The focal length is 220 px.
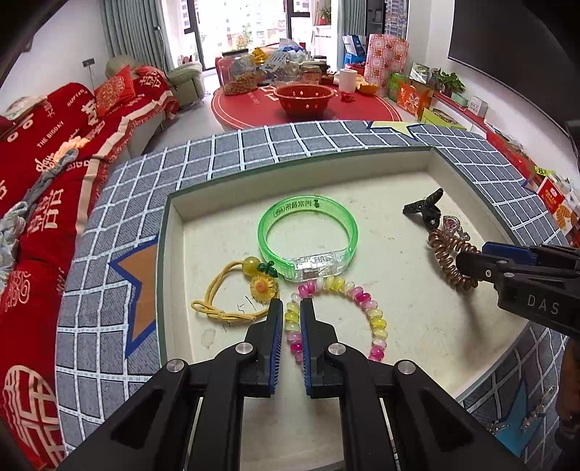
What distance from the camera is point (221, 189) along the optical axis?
181mm

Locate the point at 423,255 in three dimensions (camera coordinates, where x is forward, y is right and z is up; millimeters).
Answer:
(162, 107, -6)

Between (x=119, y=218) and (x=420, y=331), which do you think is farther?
(x=119, y=218)

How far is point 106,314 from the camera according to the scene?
14.1 cm

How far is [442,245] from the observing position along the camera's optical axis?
0.15 meters

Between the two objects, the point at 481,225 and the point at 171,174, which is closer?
the point at 481,225

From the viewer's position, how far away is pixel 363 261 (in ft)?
0.53

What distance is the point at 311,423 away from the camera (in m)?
0.10

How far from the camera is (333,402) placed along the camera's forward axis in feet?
0.35

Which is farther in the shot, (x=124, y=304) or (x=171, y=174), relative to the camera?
(x=171, y=174)

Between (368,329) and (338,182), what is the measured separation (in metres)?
0.14

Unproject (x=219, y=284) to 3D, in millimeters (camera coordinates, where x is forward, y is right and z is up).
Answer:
(154, -53, -26)

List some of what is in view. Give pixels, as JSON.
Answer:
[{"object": "beaded bracelet", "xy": [340, 315]}, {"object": "green bangle", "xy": [308, 236]}]

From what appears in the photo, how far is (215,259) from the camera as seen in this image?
0.17 m

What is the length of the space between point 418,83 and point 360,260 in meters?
2.47

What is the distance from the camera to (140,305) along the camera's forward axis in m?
0.15

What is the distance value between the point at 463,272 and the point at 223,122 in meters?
0.72

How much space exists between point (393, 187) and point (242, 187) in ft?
0.49
